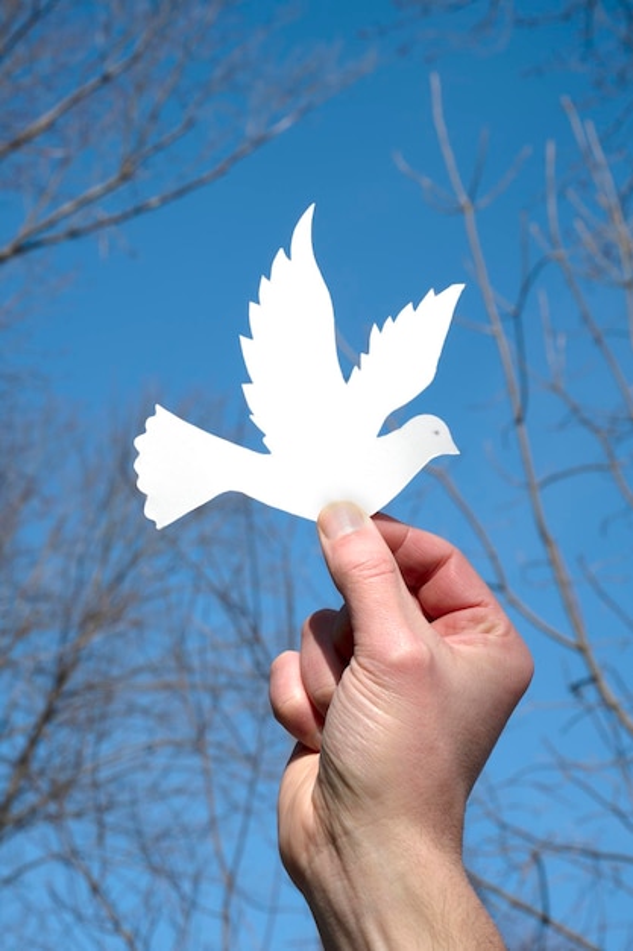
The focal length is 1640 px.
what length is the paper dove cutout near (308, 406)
My estimate is 7.1 inches.

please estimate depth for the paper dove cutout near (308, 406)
Looks like 30.2 inches.

